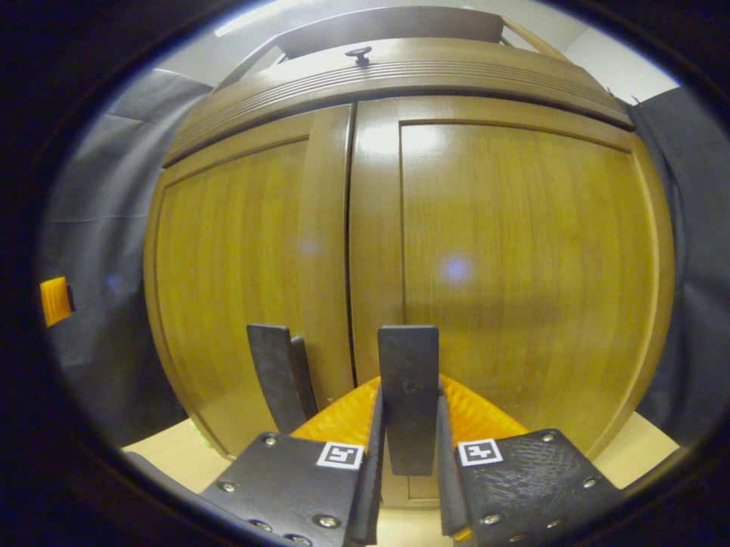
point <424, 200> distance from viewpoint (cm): 12.9
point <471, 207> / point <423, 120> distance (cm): 7.5
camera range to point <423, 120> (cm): 12.6
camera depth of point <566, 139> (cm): 10.0
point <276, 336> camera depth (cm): 11.9
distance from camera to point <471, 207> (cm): 12.2
